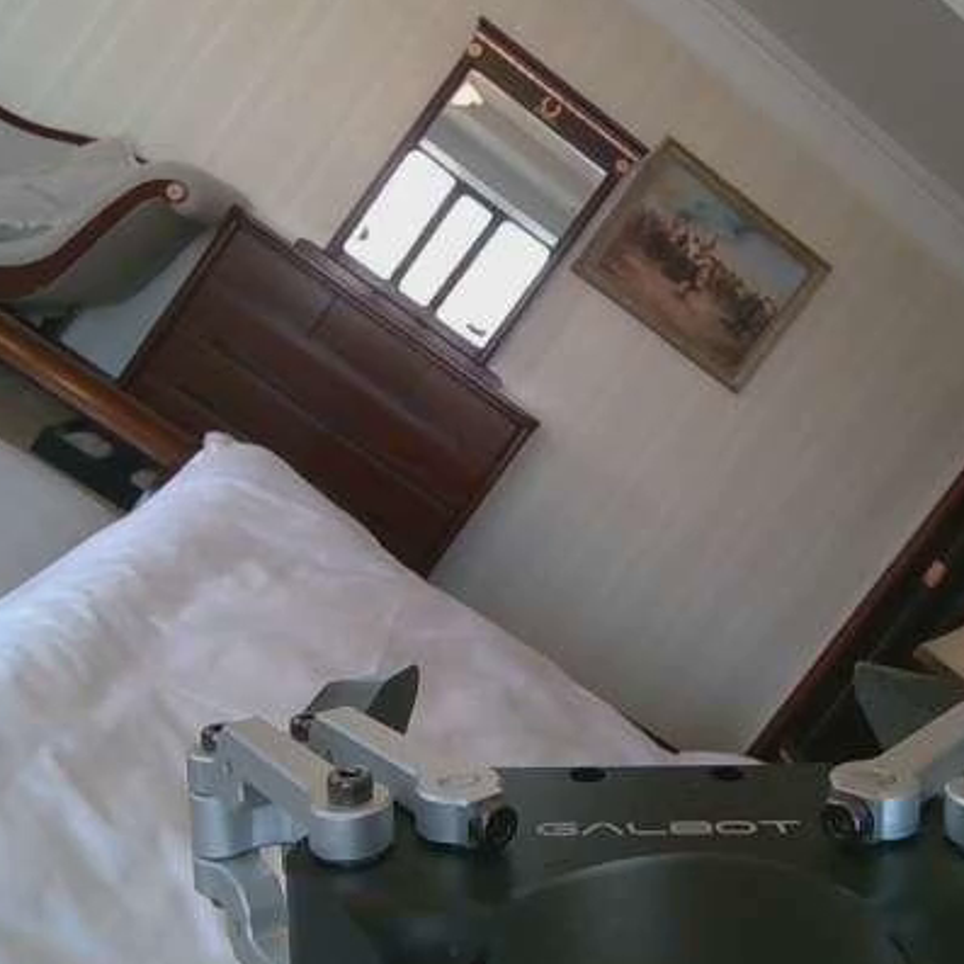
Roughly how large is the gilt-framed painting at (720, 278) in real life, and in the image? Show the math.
Physical span: about 78.2 cm
Endpoints: (617, 200), (783, 326)
Apparent span = sqrt((783 - 617)^2 + (326 - 200)^2) = 208 px
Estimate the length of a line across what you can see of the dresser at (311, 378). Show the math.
Physical span: about 110.7 cm
Endpoints: (180, 292), (484, 493)
Apparent span = sqrt((484 - 180)^2 + (493 - 292)^2) = 364 px
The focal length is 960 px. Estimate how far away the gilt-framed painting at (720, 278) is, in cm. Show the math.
Distance = focal length * physical span / apparent span = 960 * 78.2 / 208 = 360.9 cm
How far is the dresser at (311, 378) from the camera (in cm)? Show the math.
Distance = focal length * physical span / apparent span = 960 * 110.7 / 364 = 292.0 cm
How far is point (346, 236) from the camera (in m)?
3.297
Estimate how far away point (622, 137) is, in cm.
335.8
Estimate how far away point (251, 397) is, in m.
2.948
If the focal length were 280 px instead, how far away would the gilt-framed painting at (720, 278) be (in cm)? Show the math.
Distance = focal length * physical span / apparent span = 280 * 78.2 / 208 = 105.3 cm
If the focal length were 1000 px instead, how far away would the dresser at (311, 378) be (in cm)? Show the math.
Distance = focal length * physical span / apparent span = 1000 * 110.7 / 364 = 304.1 cm
